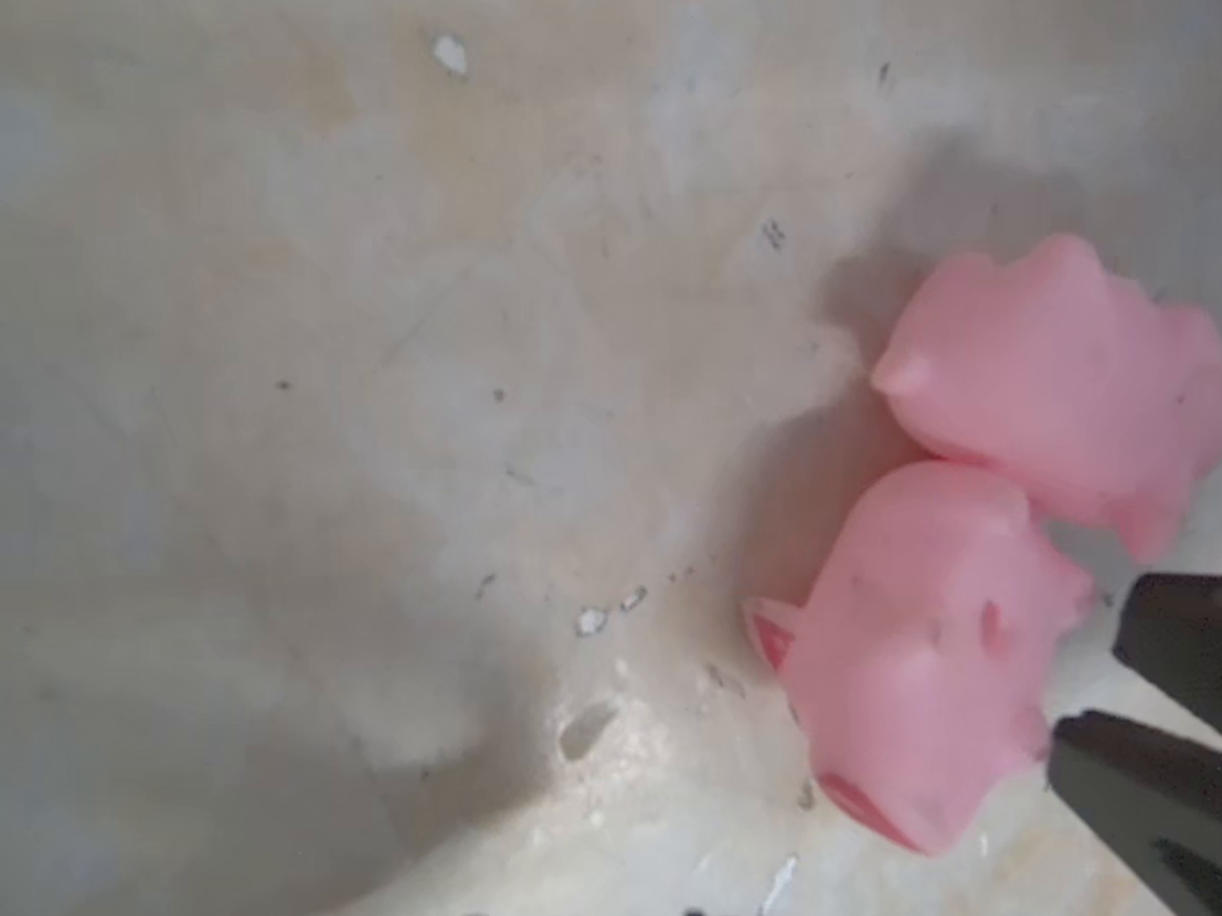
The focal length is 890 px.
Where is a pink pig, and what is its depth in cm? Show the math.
Pixel: (1050, 381)
Edge pixels: (917, 291), (1212, 467)
Apparent size = √((1212 - 917)² + (467 - 291)²) = 344 px
Actual size ≈ 4.1 cm
Distance from the camera = focal length × actual size / apparent size = 890 × 4.1 / 344 = 10.6 cm
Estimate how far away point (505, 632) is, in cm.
10.7
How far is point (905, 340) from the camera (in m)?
0.112
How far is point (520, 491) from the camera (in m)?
0.105
